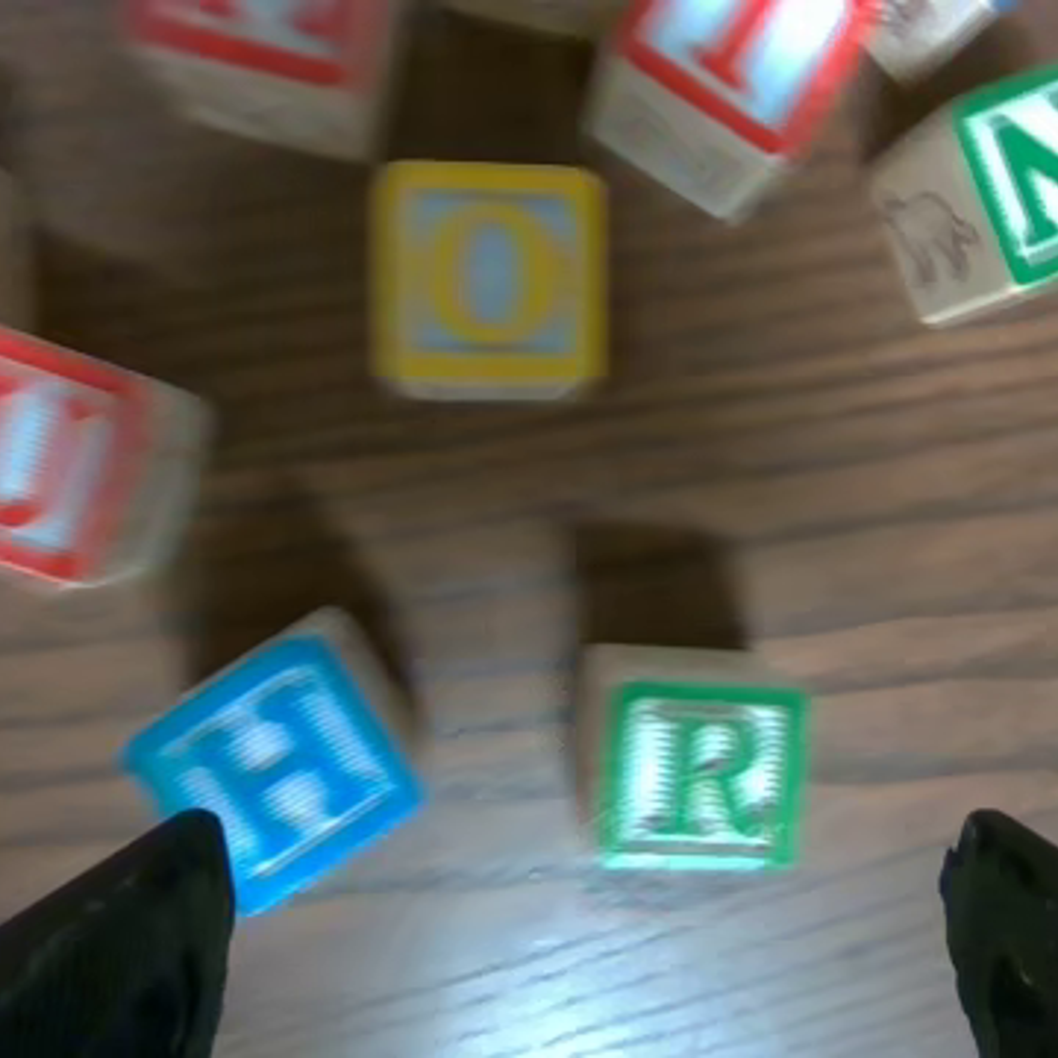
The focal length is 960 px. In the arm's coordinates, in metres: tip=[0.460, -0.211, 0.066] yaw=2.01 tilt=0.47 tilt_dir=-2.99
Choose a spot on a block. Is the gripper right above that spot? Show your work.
Block: pixel (271, 750)
Where the gripper would land: (517, 722)
Error right in the image: about -0.036 m
Error up in the image: about 0.003 m
Image right, in the arm's axes = (cos(yaw), sin(yaw)) = (cos(2.01), sin(2.01)) = (-0.425, 0.905)
Image up, in the arm's axes = (-sin(yaw), cos(yaw)) = (-0.905, -0.425)
Move = error right * image right + error up * image up = -0.036 * (-0.425, 0.905) + 0.003 * (-0.905, -0.425) = (0.013, -0.034) m
Goal = tip + move = (0.460, -0.211) + (0.013, -0.034) = (0.473, -0.245) m
Length of the move = sqrt(0.013^2 + (-0.034)^2) = 0.036 m
Lined up (within 0.02 m)? 0.036 >= 0.02, so no
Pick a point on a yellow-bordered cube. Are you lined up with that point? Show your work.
Yellow-bordered cube: pixel (489, 230)
Where the gripper would land: (517, 722)
Error right in the image: about -0.007 m
Error up in the image: about 0.075 m
Image right, in the arm's axes = (cos(yaw), sin(yaw)) = (cos(2.01), sin(2.01)) = (-0.425, 0.905)
Image up, in the arm's axes = (-sin(yaw), cos(yaw)) = (-0.905, -0.425)
Move = error right * image right + error up * image up = -0.007 * (-0.425, 0.905) + 0.075 * (-0.905, -0.425) = (-0.065, -0.038) m
Goal = tip + move = (0.460, -0.211) + (-0.065, -0.038) = (0.395, -0.249) m
Length of the move = sqrt((-0.065)^2 + (-0.038)^2) = 0.075 m
Lined up (within 0.02 m)? 0.075 >= 0.02, so no
